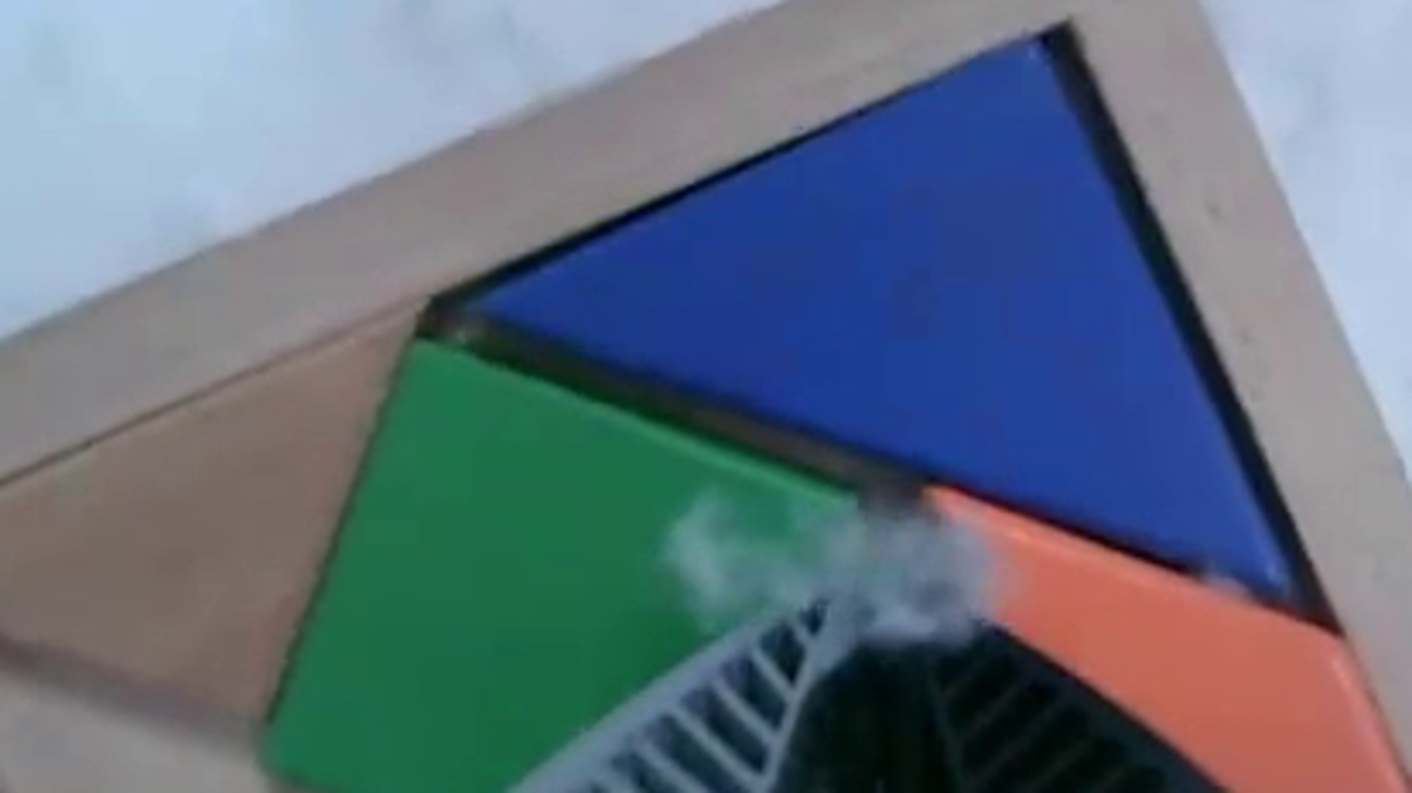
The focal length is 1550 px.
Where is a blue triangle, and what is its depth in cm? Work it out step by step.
Location: (924, 288)
Endpoints: (882, 457), (1026, 47)
Size in the image = √((1026 - 882)² + (457 - 47)²) = 435 px
Real size ≈ 3.0 cm
Distance from the camera = focal length · real size / size in the image = 1550 · 3.0 / 435 = 10.7 cm
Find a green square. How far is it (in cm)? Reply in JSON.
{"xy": [500, 596], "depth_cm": 10.7}
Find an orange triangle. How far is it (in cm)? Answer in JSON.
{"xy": [1253, 692], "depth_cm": 11.0}
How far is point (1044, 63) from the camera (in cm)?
10.6
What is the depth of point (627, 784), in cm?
9.7
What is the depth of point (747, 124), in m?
0.106
